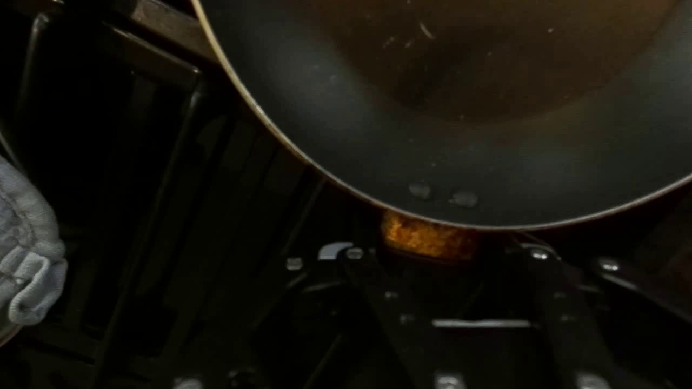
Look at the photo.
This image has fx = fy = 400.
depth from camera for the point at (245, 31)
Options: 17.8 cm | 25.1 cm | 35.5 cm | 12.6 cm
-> 12.6 cm
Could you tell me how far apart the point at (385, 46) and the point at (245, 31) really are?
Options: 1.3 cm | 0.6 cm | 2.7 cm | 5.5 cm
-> 5.5 cm
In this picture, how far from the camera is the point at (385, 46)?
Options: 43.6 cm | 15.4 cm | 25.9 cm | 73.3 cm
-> 15.4 cm
